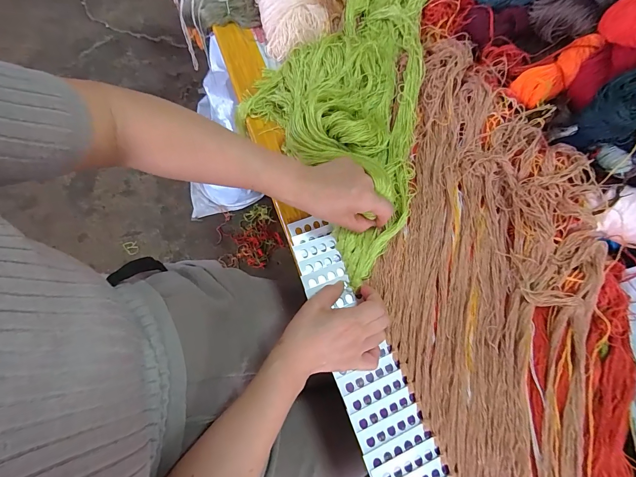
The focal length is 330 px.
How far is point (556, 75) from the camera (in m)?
0.407
